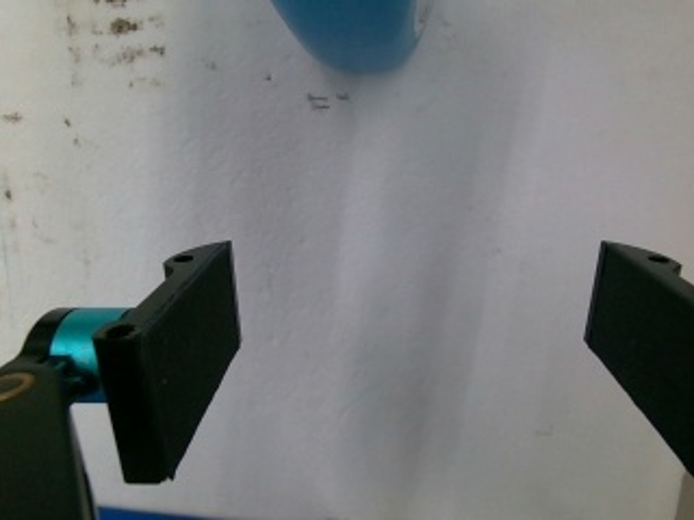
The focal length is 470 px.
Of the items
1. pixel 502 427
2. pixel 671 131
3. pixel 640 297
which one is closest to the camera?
pixel 640 297

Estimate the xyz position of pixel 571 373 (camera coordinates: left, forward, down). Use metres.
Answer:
(-0.092, 0.187, 0.047)

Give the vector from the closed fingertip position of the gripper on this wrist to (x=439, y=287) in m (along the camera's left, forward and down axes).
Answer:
(-0.021, 0.076, 0.004)

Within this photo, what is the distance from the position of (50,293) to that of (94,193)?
50 mm

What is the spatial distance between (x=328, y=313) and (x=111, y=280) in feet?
0.309

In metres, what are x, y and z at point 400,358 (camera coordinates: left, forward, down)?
(-0.022, 0.195, 0.041)

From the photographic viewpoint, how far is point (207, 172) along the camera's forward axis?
191 mm

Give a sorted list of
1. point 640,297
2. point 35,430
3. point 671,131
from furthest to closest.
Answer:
point 671,131 > point 640,297 > point 35,430

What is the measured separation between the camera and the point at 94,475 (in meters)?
0.224

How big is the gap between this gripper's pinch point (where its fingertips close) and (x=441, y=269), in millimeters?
77

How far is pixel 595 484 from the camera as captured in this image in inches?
7.66

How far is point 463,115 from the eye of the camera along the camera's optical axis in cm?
17.4

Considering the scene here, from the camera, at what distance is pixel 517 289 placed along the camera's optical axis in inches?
7.22

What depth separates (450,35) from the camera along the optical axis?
0.557 ft

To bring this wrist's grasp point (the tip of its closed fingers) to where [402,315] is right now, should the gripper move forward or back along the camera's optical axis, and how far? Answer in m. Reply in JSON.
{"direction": "forward", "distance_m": 0.080}

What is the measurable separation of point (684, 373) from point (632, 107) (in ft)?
0.420

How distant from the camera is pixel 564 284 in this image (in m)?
0.181

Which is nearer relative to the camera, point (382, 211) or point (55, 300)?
point (382, 211)

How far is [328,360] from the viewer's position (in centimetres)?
19.9

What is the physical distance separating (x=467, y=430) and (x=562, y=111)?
13.4cm

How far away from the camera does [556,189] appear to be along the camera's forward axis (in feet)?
0.573

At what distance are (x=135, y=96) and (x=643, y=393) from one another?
0.640 ft

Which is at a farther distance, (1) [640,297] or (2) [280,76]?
(2) [280,76]

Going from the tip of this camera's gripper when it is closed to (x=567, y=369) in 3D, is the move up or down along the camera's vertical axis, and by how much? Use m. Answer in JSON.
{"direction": "down", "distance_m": 0.038}

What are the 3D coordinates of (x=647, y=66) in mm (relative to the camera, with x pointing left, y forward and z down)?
(-109, 163, -70)

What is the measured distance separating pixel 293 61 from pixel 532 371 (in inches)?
6.11

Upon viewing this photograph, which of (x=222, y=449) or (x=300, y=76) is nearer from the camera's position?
(x=300, y=76)
